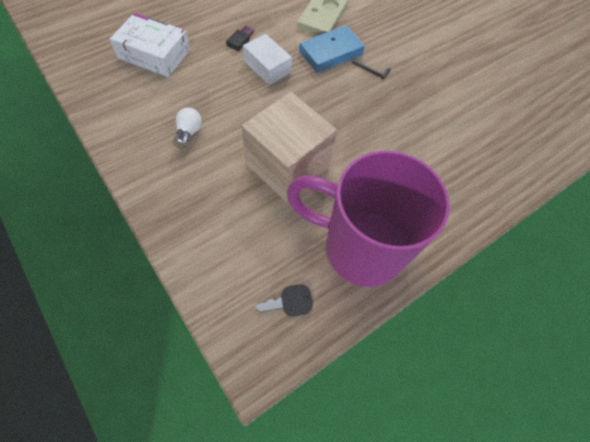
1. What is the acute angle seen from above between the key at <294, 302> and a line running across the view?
11°.
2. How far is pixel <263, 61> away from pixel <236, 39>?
6.0cm.
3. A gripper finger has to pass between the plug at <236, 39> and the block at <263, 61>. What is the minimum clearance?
1.5cm.
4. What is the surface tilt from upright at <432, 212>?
2°.
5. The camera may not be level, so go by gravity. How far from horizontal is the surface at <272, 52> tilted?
0°.
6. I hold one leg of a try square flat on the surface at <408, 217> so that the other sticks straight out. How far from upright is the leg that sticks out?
88°.
